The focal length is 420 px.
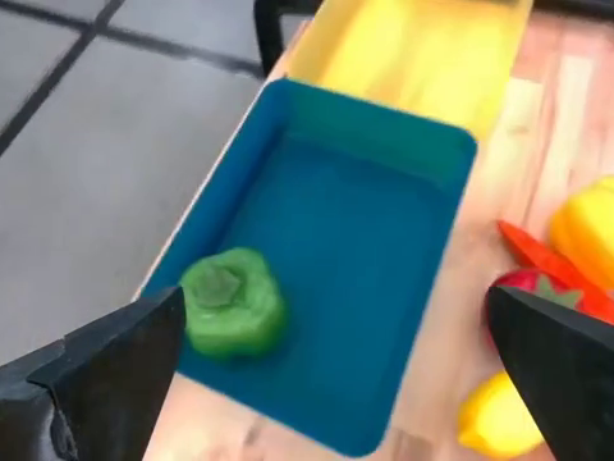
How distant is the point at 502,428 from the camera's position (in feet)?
0.856

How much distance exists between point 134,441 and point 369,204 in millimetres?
320

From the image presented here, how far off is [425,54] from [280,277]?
0.293m

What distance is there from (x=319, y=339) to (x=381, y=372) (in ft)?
0.177

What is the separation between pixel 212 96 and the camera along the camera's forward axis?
1.562 m

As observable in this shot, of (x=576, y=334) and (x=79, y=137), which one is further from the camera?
(x=79, y=137)

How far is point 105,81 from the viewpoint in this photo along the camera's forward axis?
5.381 ft

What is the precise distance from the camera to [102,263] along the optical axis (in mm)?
1299

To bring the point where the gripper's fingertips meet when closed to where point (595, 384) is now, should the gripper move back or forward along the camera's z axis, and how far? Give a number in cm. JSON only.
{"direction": "back", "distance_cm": 3.6}

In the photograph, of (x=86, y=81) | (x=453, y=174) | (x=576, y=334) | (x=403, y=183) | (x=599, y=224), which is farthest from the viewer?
(x=86, y=81)

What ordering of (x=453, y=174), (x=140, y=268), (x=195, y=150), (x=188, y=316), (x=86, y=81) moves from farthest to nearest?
(x=86, y=81) → (x=195, y=150) → (x=140, y=268) → (x=453, y=174) → (x=188, y=316)

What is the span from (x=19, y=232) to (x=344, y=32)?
4.518 ft

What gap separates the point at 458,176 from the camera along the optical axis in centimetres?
34.6

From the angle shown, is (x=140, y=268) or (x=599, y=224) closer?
(x=599, y=224)

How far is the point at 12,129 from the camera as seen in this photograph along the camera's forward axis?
157.1 centimetres

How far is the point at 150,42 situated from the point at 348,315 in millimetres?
1761

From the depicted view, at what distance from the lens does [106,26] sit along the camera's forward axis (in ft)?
5.852

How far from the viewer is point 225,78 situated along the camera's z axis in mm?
1596

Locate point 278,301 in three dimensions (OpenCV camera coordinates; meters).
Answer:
(-0.020, 0.048, 0.280)

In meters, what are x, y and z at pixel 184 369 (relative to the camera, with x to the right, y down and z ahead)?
(-0.098, 0.111, 0.327)

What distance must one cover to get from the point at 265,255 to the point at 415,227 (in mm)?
135

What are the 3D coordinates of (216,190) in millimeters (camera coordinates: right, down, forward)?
(-74, -33, 337)

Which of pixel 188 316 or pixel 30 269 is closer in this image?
pixel 188 316

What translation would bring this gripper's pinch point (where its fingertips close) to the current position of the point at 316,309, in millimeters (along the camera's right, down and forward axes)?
(0, 45, 234)

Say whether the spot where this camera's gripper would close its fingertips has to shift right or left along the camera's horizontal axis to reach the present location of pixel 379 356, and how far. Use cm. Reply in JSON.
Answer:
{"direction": "right", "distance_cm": 4.9}

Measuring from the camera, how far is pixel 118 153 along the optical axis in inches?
58.30

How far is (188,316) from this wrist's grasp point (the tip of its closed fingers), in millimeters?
187
